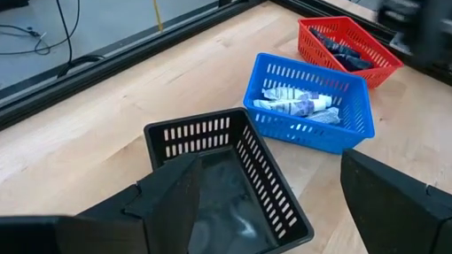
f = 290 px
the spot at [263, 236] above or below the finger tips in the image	below
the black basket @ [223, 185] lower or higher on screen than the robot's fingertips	lower
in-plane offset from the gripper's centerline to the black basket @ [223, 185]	0.032 m to the left, 0.129 m down
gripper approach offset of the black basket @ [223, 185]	0.167 m
